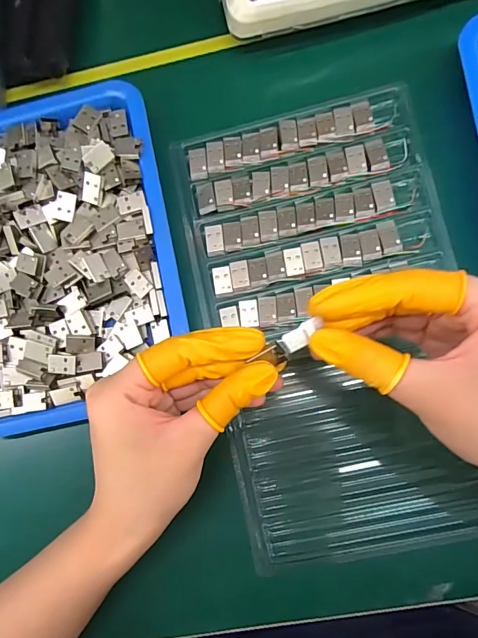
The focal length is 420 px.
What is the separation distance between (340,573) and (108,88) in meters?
0.351

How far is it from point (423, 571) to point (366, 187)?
0.810ft

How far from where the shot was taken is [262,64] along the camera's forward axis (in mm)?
320

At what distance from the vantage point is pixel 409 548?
0.256 meters

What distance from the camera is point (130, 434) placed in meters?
0.192

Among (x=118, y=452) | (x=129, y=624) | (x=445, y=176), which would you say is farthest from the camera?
(x=445, y=176)

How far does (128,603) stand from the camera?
0.808 ft

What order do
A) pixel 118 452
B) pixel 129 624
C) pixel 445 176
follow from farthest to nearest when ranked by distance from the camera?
pixel 445 176 > pixel 129 624 > pixel 118 452

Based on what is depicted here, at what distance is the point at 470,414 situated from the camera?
0.590 ft

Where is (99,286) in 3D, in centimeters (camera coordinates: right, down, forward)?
(-9.3, -2.1, 28.0)

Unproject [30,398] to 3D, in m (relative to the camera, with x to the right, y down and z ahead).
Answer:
(-0.136, 0.052, 0.263)

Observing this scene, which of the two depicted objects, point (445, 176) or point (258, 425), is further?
point (445, 176)

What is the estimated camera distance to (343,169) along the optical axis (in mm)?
295

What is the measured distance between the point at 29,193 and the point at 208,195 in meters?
0.116

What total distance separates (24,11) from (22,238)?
18.0 centimetres

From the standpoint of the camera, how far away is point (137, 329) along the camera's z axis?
27.7 cm

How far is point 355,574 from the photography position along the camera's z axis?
25.3cm

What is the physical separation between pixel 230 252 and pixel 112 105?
127 millimetres

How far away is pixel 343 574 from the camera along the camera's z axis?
0.827 feet

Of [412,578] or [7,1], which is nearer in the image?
[412,578]

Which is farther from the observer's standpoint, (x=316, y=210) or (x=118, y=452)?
(x=316, y=210)

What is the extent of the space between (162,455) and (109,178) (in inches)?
7.25

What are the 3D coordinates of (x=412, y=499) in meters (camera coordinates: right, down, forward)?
(0.111, 0.117, 0.266)
